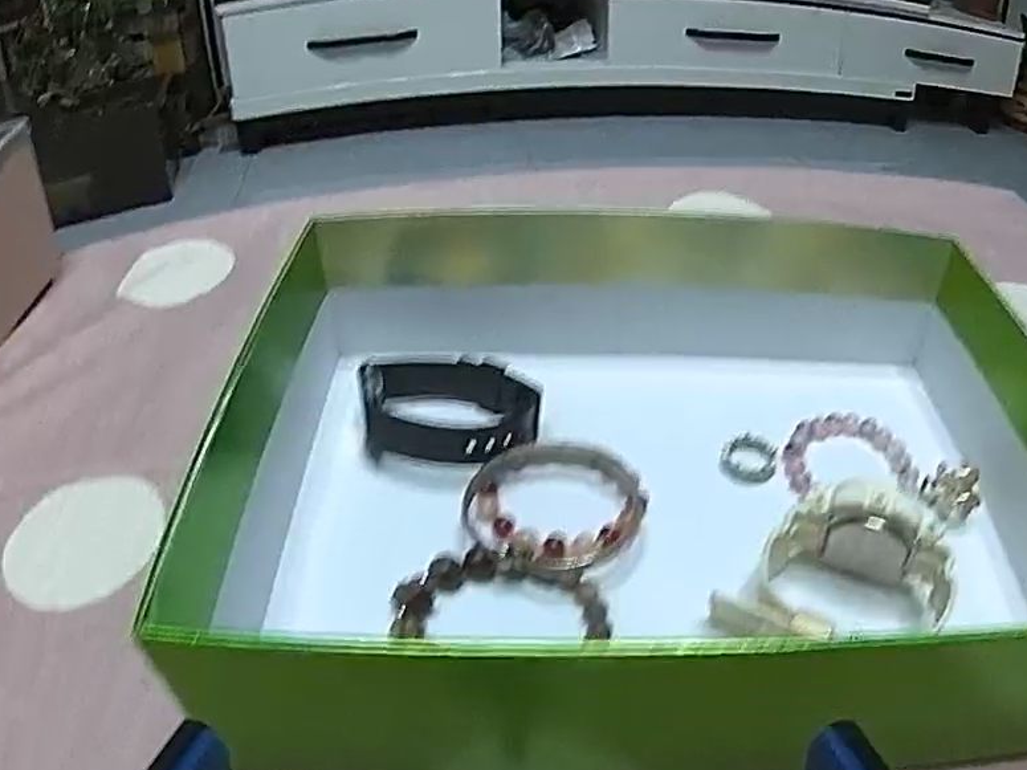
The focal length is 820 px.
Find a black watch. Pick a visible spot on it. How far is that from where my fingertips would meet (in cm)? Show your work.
Where the fingertips would meet: pixel (513, 719), depth: about 13.1 cm
Black watch: pixel (488, 386), depth: about 32.5 cm
Ahead = object depth - fingertip depth = 32.5 - 13.1 = 19.4 cm
Right of the fingertips: about -1.0 cm
Down from the fingertips: about -8.3 cm
Total distance = sqrt(ahead^2 + right^2 + down^2) = sqrt(19.4^2 + (-1.0)^2 + (-8.3)^2) = 21.1 cm
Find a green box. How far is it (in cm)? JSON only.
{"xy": [370, 709], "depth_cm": 18.5}
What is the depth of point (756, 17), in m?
1.59
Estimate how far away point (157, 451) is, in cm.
32.5
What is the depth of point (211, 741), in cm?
10.7
